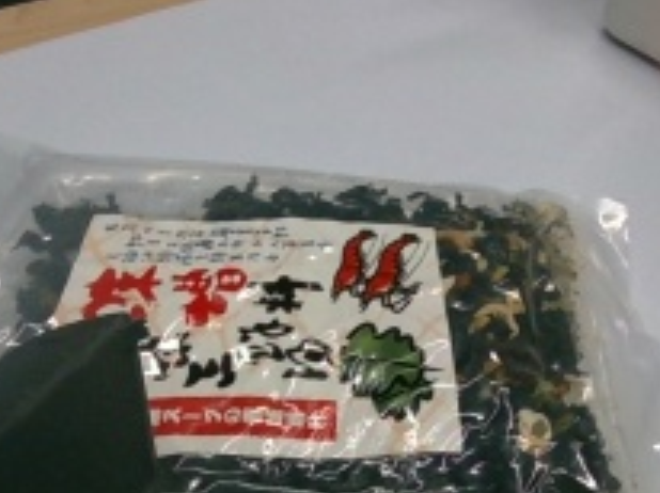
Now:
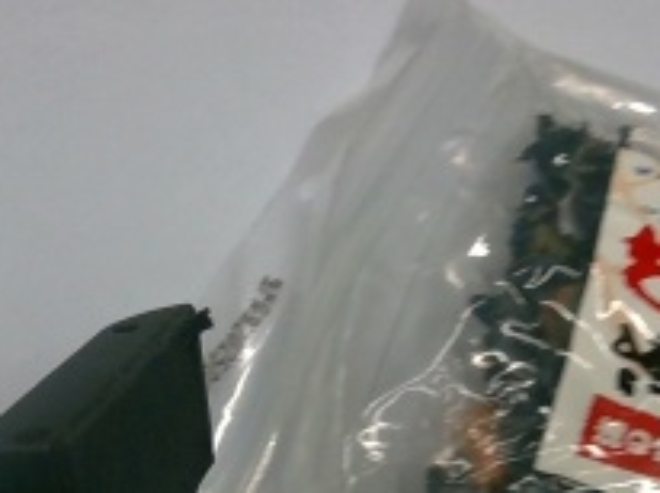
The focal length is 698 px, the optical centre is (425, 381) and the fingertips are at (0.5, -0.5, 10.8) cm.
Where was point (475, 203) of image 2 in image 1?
out of view
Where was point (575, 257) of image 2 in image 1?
[48, 310]
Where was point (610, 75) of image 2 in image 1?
[102, 156]
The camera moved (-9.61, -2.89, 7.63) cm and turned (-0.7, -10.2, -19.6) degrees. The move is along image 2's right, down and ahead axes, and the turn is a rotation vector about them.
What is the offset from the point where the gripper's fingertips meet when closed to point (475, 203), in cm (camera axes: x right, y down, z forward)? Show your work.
Match in image 1: out of view, so can't triangulate
Estimated depth ≈ 16.2 cm
Right of the camera = (x − centre x) × depth ÷ focal length = (475 − 425) × 16.2 ÷ 698 = 1.2 cm
Down from the camera = (y − centre y) × depth ÷ focal length = (203 − 381) × 16.2 ÷ 698 = -4.1 cm
From the fingertips = (right, down, depth) − fingertips = (1.2, -4.1, 16.2) − (0.5, -0.5, 10.8) = (0.7, -3.6, 5.4) cm
Would closing now pinch that exact spot? no
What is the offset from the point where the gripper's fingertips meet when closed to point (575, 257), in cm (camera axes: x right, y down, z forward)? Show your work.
Match in image 1: (48, 310)
Lens distortion: small
Corrected for the turn = (48, 310) rotated by (0.7, 10.2, 19.6) degrees = (236, 213)
Disparity in x = 236 − 575 = -339 px
Pixels from centre = 236 − 425 = -189 px
Depth = (focal length × move right − pixels from centre × move ahead) ÷ disparity = (698 × (-9.61) − (-189) × 7.63) ÷ (-339) = (-6707.78 − (-1442.07)) ÷ (-339) = -5265.71 ÷ (-339) = 15.5 cm
Right of the camera = (x − centre x) × depth ÷ focal length = (575 − 425) × 15.5 ÷ 698 = 3.3 cm
Down from the camera = (y − centre y) × depth ÷ focal length = (257 − 381) × 15.5 ÷ 698 = -2.8 cm
From the fingertips = (right, down, depth) − fingertips = (3.3, -2.8, 15.5) − (0.5, -0.5, 10.8) = (2.8, -2.3, 4.7) cm
Would closing now pinch that exact spot? no
